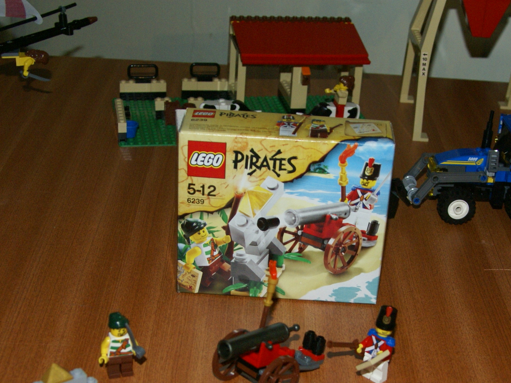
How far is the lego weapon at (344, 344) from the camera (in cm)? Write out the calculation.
Endpoints: (326, 345), (359, 344)
Physical size: about 2.0 cm
Apparent size = sqrt((359 - 326)^2 + (345 - 344)^2) = 33 px
Focal length: about 930 px
Depth = focal length * physical size / apparent size = 930 * 2.0 / 33 = 56.4 cm
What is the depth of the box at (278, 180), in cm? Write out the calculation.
Endpoints: (178, 202), (389, 202)
Physical size: about 14.7 cm
Apparent size = 389 - 178 = 211 px
Depth = focal length * physical size / apparent size = 930 * 14.7 / 211 = 64.8 cm
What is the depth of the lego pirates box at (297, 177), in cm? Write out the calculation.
Endpoints: (177, 202), (389, 202)
Physical size: about 14.8 cm
Apparent size = 389 - 177 = 212 px
Depth = focal length * physical size / apparent size = 930 * 14.8 / 212 = 64.9 cm
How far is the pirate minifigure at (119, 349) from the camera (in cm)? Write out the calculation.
Endpoints: (119, 312), (119, 377)
Physical size: about 3.9 cm
Apparent size = 377 - 312 = 65 px
Depth = focal length * physical size / apparent size = 930 * 3.9 / 65 = 55.8 cm
